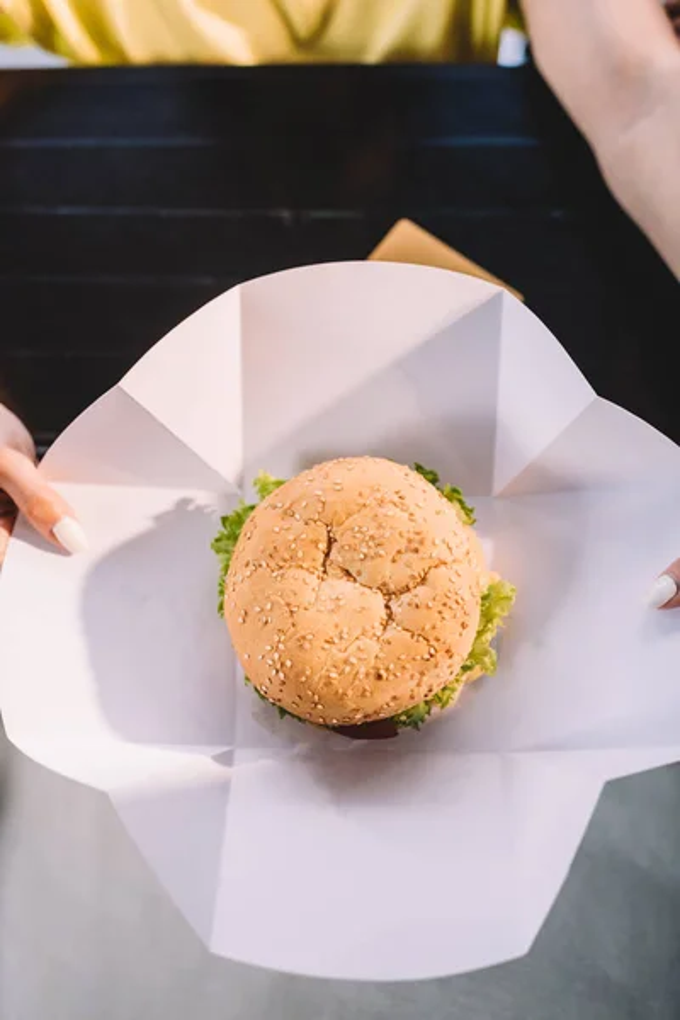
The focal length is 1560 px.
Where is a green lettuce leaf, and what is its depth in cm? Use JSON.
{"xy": [475, 657], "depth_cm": 60.9}
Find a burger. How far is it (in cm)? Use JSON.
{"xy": [359, 594], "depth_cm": 57.8}
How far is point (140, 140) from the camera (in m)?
0.735
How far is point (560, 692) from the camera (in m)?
0.611
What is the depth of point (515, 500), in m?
0.656
